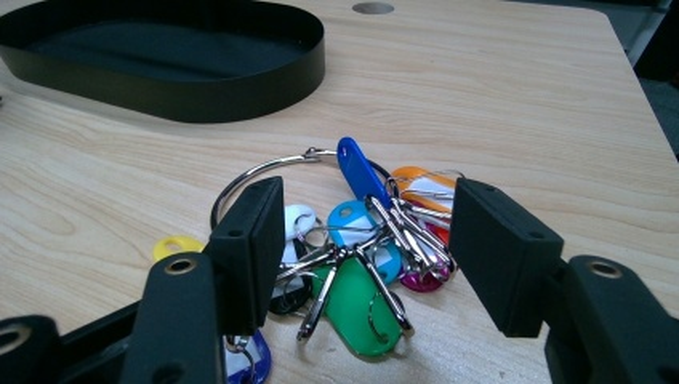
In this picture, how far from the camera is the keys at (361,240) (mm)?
143 mm.

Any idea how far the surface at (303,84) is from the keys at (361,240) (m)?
About 0.143 m.

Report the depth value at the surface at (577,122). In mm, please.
I'd say 229 mm.

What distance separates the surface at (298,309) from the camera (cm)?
Roughly 13.0 cm.

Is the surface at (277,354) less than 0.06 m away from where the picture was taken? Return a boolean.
False

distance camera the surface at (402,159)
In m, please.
It's roughly 0.201 m from the lens.

